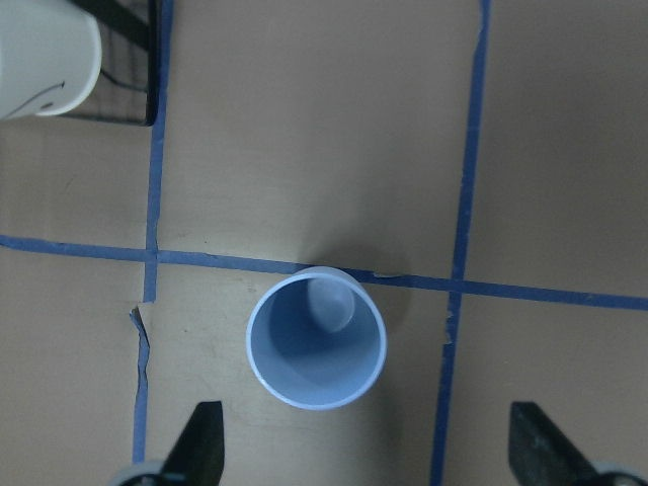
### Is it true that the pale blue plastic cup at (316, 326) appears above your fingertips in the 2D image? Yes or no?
Yes

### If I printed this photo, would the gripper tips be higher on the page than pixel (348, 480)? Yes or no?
Yes

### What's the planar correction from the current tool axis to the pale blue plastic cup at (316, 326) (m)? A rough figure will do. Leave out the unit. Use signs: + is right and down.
-0.02, 0.03

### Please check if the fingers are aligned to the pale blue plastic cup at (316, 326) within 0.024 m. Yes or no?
No

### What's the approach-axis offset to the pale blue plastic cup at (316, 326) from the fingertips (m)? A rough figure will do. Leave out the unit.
0.20

